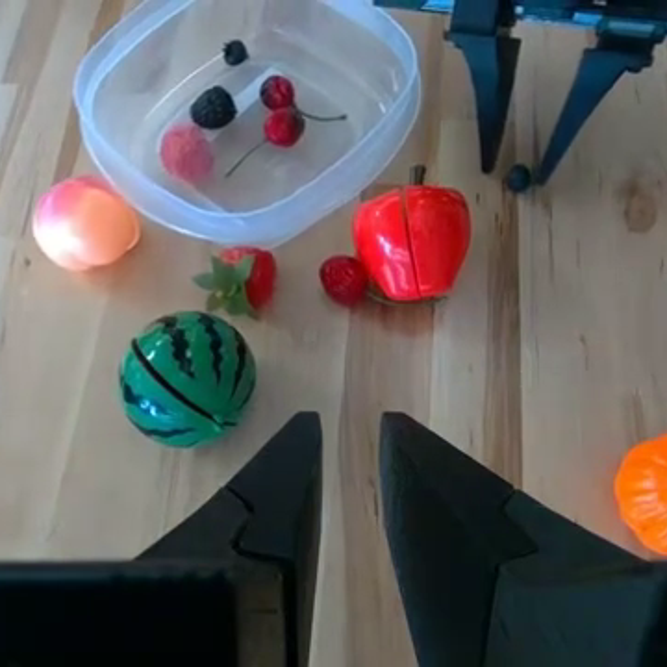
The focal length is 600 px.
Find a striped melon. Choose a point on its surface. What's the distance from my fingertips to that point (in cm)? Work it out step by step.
Where the fingertips would meet: pixel (362, 444), depth ~ 11.0 cm
Striped melon: pixel (188, 378), depth ~ 25.0 cm
Forward = object depth - fingertip depth = 25.0 - 11.0 = 14.0 cm
Right of the fingertips ~ -6.0 cm
Down from the fingertips ~ -0.3 cm
Distance = sqrt(forward**2 + right**2 + down**2) = sqrt(14.0**2 + (-6.0)**2 + (-0.3)**2) = 15.2 cm
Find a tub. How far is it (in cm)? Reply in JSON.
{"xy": [249, 112], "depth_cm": 37.1}
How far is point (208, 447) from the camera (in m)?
0.296
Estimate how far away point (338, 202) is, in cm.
33.9
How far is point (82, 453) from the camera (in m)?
0.300
